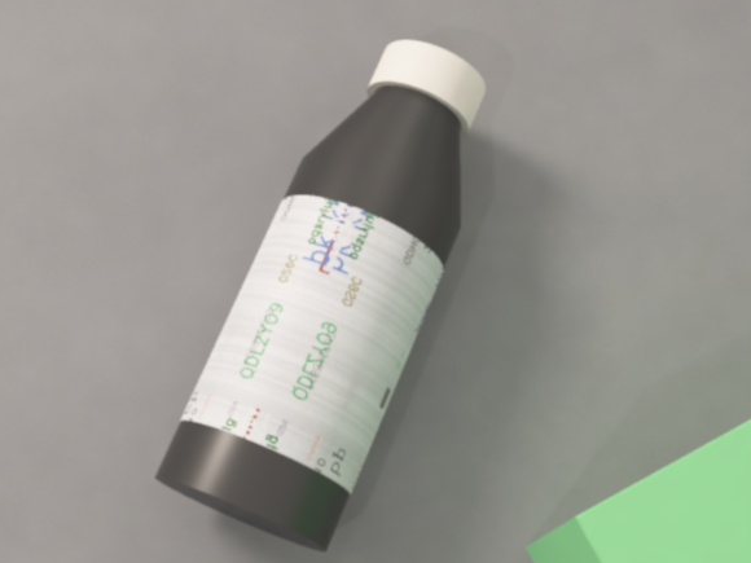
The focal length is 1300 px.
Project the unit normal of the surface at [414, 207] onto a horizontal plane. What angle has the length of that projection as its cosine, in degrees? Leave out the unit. 60
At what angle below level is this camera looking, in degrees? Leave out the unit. 74
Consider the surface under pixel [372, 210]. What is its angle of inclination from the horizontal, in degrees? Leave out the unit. 5
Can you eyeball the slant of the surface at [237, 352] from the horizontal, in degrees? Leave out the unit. 40
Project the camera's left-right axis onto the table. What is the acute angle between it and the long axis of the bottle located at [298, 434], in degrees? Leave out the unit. 68
